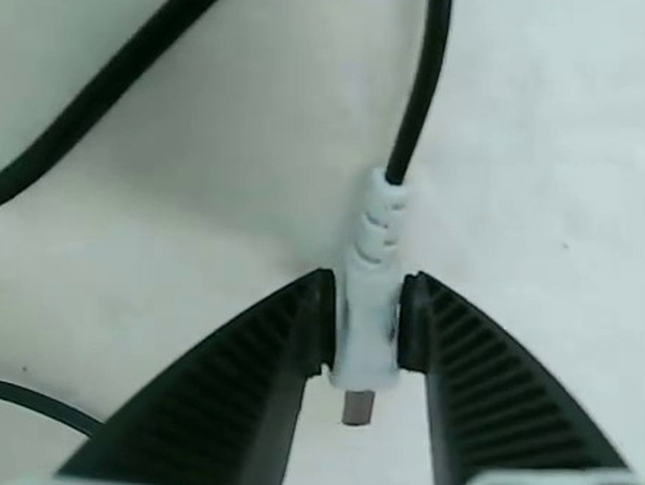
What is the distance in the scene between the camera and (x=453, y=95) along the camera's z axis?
0.366 feet

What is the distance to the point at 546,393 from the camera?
0.309 feet

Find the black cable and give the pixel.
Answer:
(431, 38)

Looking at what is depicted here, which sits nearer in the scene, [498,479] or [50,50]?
[498,479]

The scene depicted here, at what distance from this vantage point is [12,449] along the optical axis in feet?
0.645

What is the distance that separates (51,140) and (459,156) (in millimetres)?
75

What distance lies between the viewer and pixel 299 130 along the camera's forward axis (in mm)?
120

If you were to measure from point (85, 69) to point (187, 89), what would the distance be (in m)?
0.018

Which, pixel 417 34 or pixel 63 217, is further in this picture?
pixel 63 217

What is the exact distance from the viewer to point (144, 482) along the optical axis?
0.274ft

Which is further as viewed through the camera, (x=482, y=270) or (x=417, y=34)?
(x=482, y=270)

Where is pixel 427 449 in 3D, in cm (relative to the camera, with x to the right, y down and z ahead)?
(2.8, 5.6, 17.8)

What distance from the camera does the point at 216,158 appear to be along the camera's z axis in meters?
0.126

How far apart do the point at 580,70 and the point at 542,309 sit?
0.056m

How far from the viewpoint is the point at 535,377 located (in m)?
0.098

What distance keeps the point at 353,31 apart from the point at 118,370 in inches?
4.19

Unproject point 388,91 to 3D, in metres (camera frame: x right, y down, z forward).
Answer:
(0.011, -0.026, 0.112)

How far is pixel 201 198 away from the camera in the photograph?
13.2cm
